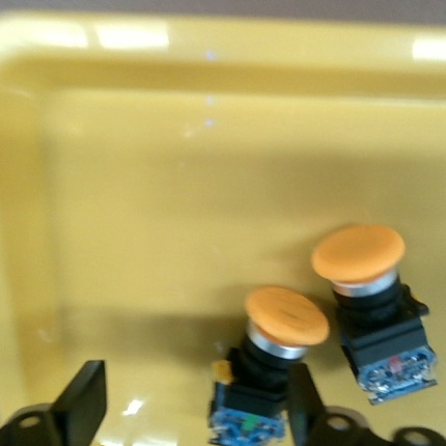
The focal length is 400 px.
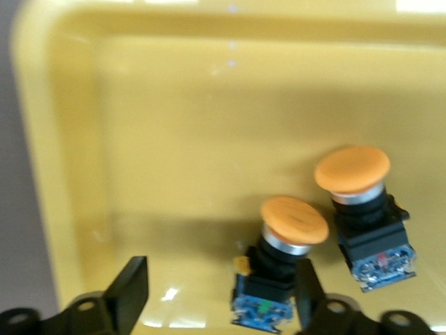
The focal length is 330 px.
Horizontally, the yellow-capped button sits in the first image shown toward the right.
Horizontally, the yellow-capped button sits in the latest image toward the right.
